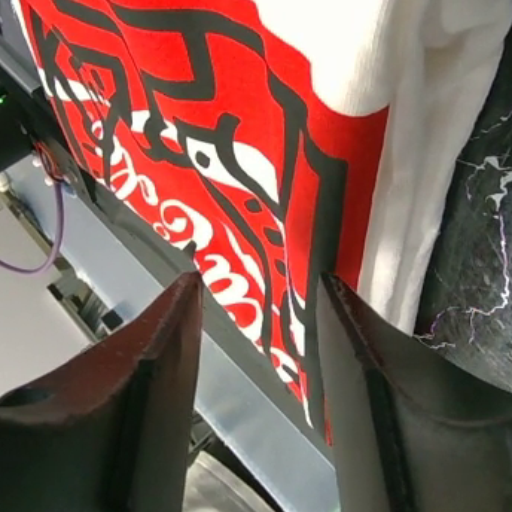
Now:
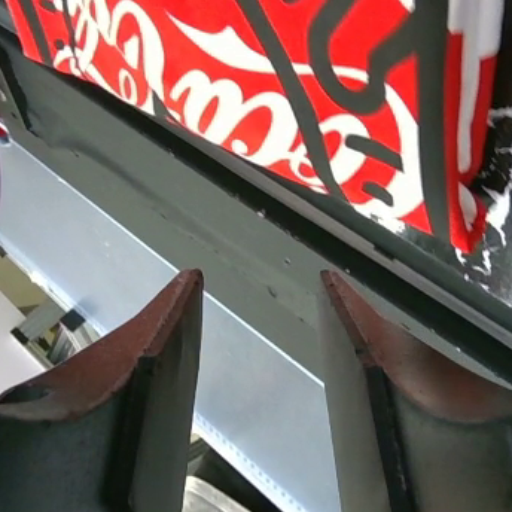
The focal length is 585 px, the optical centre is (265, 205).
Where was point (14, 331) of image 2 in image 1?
[50, 287]
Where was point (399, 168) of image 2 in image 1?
hidden
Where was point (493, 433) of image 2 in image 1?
on the gripper
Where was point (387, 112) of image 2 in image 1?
hidden
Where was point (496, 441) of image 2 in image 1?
on the gripper
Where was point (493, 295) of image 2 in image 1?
hidden
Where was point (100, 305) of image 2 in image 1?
hidden
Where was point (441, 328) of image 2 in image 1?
hidden
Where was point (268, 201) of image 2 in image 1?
hidden
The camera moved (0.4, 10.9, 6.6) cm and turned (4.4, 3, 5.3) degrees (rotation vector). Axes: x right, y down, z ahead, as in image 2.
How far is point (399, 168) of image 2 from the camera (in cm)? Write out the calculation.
Same point in image 1: hidden, so can't triangulate
Depth by eye ≈ 16.3 cm
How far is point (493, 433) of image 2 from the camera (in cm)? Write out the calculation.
Same point in image 1: it moves with the camera, so can't triangulate
Depth by eye ≈ 4.3 cm
